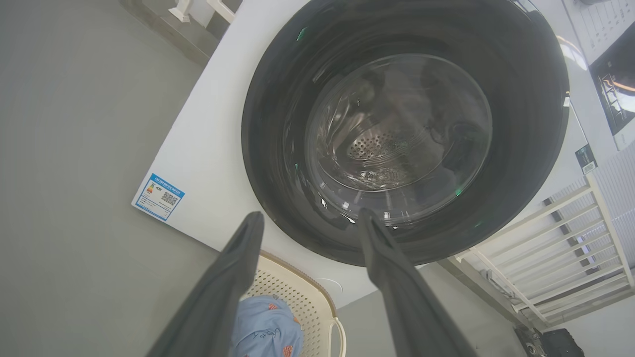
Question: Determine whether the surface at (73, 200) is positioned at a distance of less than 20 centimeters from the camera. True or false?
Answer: False.

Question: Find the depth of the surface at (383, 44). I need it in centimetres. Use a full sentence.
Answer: The surface at (383, 44) is at a depth of 30 centimeters.

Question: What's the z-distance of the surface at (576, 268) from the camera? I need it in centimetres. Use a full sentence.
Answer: Looking through the camera, the surface at (576, 268) is about 176 centimeters away.

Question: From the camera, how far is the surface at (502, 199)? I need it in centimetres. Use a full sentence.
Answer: In this image, the depth of the surface at (502, 199) is roughly 38 centimeters.

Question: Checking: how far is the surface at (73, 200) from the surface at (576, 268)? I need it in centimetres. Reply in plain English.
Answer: Straight-line distance, the surface at (73, 200) to the surface at (576, 268): 288 centimeters.

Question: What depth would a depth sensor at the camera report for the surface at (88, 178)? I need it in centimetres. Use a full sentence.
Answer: From the lens, the surface at (88, 178) is about 46 centimeters away.

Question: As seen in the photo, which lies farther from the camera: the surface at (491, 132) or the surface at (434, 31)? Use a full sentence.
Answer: When the surface at (491, 132) and the surface at (434, 31) are compared by camera distance, the farther is the surface at (491, 132).

